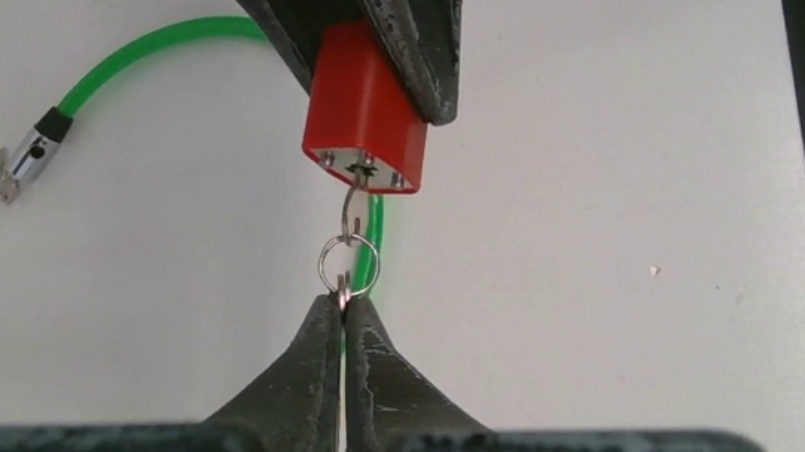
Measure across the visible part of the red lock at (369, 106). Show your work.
Actual span ≈ 2.5 cm
Endpoints: (309, 99), (417, 113)
Apparent span = √((417 − 309)² + (113 − 99)²) = 109 px
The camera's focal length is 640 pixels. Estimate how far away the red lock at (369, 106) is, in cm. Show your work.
Depth = focal length × actual span / apparent span = 640 × 2.5 / 109 = 14.7 cm
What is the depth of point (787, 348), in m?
0.293
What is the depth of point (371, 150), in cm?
13.5
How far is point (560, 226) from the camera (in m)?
0.337
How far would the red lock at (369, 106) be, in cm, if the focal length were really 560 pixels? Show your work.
Depth = focal length × actual span / apparent span = 560 × 2.5 / 109 = 12.8 cm
